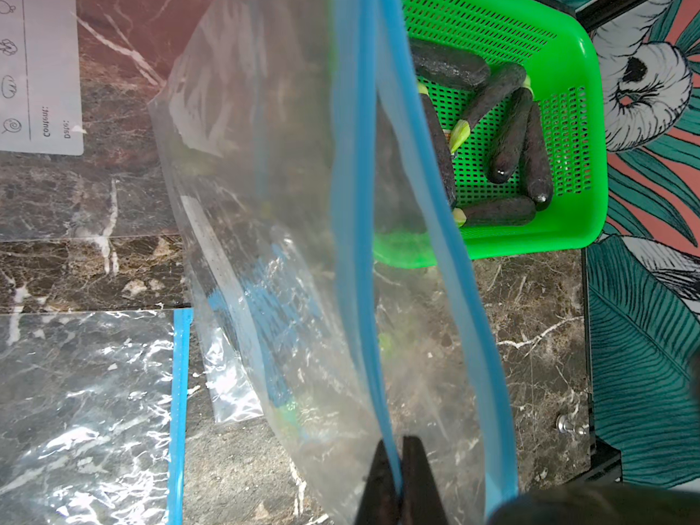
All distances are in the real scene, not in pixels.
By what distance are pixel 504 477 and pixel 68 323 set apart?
344 millimetres

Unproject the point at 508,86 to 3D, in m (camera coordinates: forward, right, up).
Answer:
(0.453, 0.210, 0.219)

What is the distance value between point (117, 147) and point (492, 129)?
427 millimetres

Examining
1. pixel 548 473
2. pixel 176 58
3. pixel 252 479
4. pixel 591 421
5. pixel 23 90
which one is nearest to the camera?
pixel 23 90

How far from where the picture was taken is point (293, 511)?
0.38 metres

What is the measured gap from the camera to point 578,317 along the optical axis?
1.839ft

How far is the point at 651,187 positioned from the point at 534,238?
0.32 metres

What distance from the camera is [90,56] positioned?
31.7cm

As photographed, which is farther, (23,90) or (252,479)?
(252,479)

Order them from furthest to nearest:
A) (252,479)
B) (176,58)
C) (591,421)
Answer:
(591,421), (252,479), (176,58)

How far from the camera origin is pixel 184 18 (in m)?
0.34

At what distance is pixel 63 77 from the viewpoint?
0.31 m

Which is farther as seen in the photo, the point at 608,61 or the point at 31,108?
the point at 608,61

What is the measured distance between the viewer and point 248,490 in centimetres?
36.4

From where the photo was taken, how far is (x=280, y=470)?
37.6cm

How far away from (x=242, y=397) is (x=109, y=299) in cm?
13.4

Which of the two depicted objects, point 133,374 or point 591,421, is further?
point 591,421

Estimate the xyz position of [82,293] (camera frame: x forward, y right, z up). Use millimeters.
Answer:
(317, -203, -21)

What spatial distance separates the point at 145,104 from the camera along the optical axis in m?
0.33

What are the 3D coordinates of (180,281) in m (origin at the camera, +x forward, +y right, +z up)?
(0.342, -0.143, -0.014)

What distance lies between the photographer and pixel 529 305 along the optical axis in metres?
0.52

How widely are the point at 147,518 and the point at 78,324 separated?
0.16 meters

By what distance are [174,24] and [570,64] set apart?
0.46 meters
